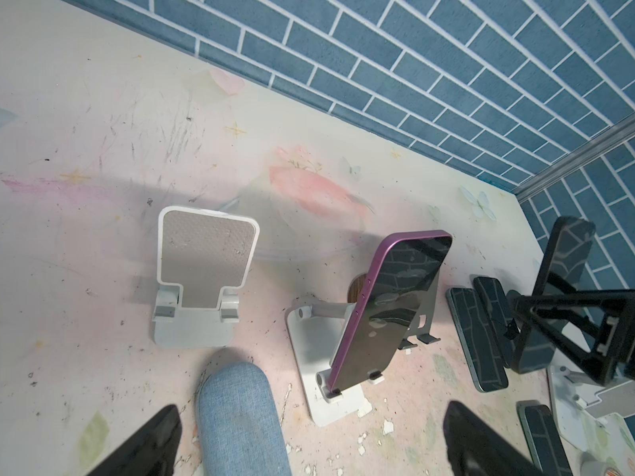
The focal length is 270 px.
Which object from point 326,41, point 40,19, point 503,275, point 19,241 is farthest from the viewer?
point 503,275

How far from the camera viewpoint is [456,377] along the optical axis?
36.9 centimetres

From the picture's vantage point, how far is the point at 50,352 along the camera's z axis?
7.53 inches

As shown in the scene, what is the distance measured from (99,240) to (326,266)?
0.800ft

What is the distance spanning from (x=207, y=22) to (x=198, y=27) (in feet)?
0.056

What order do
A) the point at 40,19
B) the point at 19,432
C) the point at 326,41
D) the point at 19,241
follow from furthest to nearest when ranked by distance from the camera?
the point at 326,41, the point at 40,19, the point at 19,241, the point at 19,432

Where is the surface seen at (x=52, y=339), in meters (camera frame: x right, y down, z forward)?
(-0.206, 0.073, 0.195)

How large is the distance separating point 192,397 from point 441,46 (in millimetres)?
595

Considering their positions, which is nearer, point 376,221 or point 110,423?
point 110,423

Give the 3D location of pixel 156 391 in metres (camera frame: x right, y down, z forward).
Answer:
(-0.134, 0.120, 0.209)

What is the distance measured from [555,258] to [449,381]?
0.207 metres

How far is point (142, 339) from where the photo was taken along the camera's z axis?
0.223m

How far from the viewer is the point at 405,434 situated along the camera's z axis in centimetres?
29.2

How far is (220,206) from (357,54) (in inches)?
13.85

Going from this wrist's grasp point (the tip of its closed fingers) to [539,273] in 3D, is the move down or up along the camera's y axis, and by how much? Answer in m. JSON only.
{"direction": "up", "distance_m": 0.027}

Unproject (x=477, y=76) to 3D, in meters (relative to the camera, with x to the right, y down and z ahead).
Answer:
(0.299, -0.279, 0.534)

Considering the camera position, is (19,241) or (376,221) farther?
(376,221)

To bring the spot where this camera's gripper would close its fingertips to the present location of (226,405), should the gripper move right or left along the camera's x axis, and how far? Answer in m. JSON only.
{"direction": "left", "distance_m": 0.070}

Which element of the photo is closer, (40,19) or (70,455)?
(70,455)

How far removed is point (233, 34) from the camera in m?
0.441

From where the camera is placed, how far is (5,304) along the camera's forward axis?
0.633 ft

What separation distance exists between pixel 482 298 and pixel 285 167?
39.6 cm

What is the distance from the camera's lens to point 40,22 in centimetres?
32.8

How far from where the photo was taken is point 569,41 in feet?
1.637

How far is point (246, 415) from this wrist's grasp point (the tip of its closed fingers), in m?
0.145

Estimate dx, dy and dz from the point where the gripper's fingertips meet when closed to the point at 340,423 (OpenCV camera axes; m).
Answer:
(0.027, 0.122, 0.175)

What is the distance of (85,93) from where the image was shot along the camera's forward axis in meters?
0.311
